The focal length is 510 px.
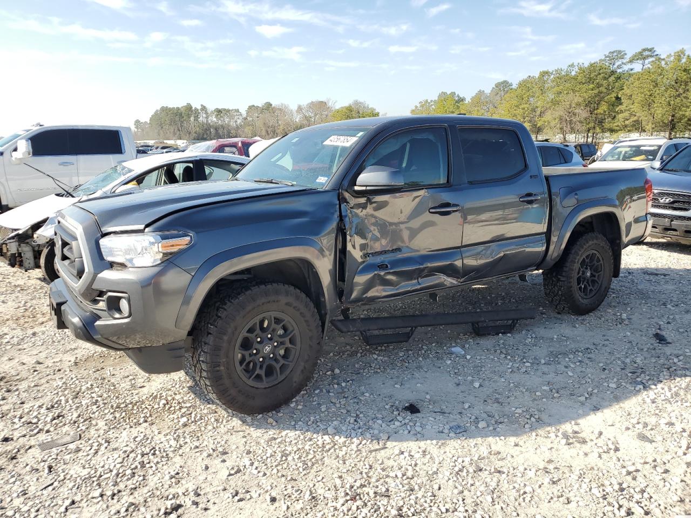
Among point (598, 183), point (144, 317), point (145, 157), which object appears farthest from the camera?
point (145, 157)

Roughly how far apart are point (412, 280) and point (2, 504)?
2775mm

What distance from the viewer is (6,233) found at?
6.09m

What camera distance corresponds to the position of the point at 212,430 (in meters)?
3.22

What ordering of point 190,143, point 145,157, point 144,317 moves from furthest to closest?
1. point 190,143
2. point 145,157
3. point 144,317

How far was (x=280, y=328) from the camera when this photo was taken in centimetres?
331

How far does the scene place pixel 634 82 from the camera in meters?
41.8

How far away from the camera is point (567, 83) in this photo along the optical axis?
4978 cm

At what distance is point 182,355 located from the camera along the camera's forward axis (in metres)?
3.04

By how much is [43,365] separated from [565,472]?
3882 mm

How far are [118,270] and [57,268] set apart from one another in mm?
960

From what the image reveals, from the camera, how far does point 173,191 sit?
11.7ft

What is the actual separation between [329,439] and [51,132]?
958cm

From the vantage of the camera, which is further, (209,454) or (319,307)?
(319,307)

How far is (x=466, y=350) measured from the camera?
4.42 m

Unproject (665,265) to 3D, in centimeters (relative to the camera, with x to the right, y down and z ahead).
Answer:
(463, 9, 736)

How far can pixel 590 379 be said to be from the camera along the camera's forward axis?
12.7ft

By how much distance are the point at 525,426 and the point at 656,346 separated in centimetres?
199

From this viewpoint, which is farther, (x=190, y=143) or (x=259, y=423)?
(x=190, y=143)

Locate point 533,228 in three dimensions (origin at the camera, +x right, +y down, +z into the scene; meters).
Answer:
(1.67, -0.27, 4.52)

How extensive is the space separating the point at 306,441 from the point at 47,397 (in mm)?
1930

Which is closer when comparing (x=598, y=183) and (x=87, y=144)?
(x=598, y=183)

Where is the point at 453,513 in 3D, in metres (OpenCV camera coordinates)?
(0.53, 1.24, 2.49)
